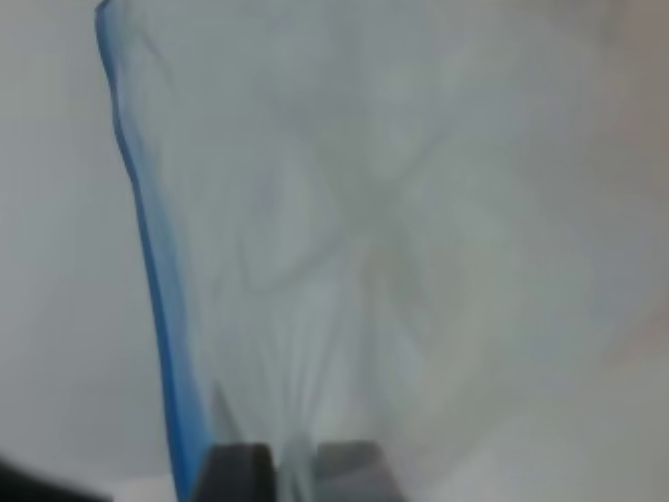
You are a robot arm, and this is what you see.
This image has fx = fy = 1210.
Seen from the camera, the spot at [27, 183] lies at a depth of 893 millimeters.
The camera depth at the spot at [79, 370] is 973 millimeters.
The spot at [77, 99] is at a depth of 872 millimeters.
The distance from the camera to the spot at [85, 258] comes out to 928 millimeters.
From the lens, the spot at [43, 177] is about 894 millimeters away.
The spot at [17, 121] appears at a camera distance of 872 millimeters.
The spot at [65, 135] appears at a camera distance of 882 millimeters.
